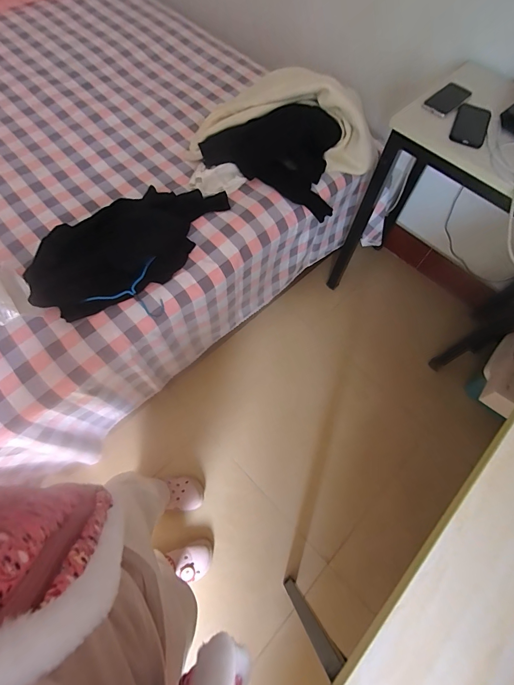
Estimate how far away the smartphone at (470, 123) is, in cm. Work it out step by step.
Edges: (477, 106), (464, 145)
Actual size across the line of sight: about 10.1 cm
Size in pixels = sqrt((477 - 464)^2 + (145 - 106)^2) = 41 px
Focal length: about 330 px
Distance = focal length * actual size / size in pixels = 330 * 10.1 / 41 = 81.3 cm
